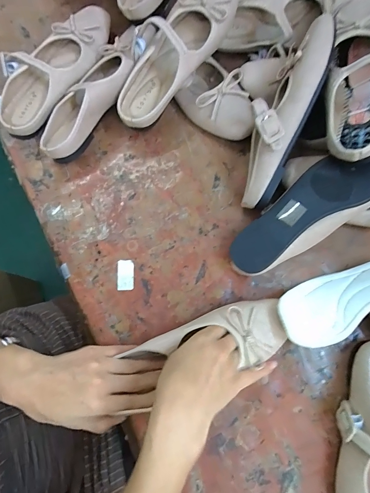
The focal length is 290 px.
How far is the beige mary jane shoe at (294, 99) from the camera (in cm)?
37.6
